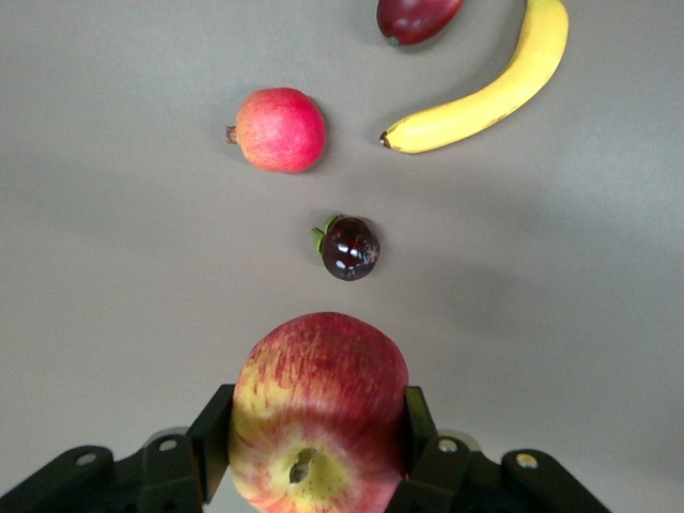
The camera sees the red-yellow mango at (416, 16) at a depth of 33 cm.
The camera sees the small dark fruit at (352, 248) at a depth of 39 cm.
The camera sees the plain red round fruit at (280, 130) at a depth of 35 cm.
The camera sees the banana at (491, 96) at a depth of 35 cm.
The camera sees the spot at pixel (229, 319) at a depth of 47 cm.
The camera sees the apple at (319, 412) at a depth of 12 cm.
